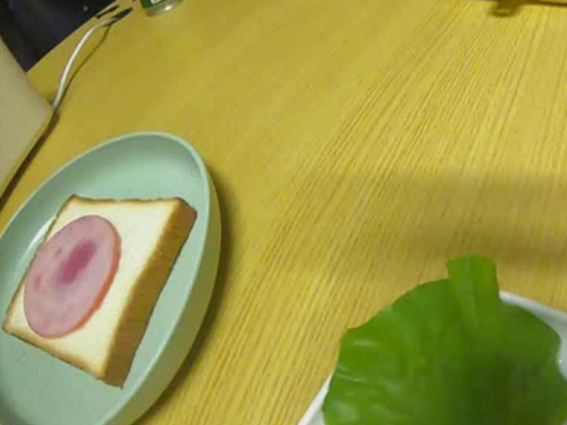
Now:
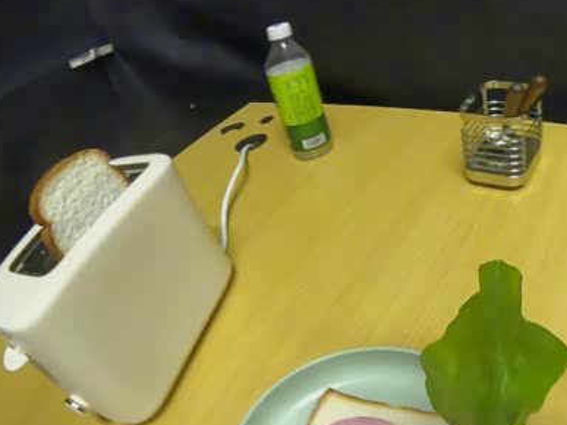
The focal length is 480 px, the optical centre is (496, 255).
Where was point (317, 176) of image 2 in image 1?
[161, 25]
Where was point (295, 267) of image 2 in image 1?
[108, 106]
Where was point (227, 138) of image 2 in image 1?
[101, 20]
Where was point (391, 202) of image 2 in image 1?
[215, 30]
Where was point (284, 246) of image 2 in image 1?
[107, 92]
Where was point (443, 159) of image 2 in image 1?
out of view
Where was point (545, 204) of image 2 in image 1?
[373, 0]
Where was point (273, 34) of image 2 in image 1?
out of view
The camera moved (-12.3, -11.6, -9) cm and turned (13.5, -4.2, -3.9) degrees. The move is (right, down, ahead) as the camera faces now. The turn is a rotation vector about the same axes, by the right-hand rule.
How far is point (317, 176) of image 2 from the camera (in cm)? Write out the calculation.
In image 1: (161, 25)
Lens distortion: too large to triangulate
Estimated depth ≈ 60.2 cm
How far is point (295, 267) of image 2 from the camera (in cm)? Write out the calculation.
In image 1: (108, 106)
Lens distortion: too large to triangulate
Estimated depth ≈ 46.7 cm
